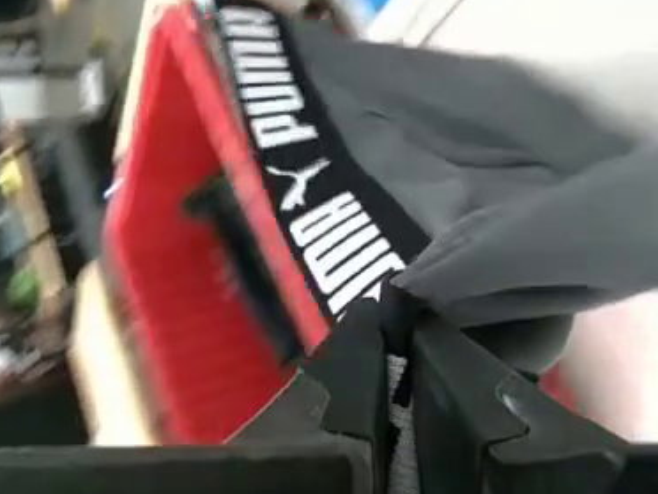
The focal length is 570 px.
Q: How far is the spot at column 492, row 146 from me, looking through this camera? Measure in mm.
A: 451
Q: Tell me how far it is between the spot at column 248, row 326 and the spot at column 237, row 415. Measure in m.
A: 0.130
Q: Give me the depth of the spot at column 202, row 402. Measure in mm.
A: 747
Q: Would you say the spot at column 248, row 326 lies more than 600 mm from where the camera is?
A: yep
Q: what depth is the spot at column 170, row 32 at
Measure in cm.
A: 53.6
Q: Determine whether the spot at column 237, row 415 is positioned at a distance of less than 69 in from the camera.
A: yep
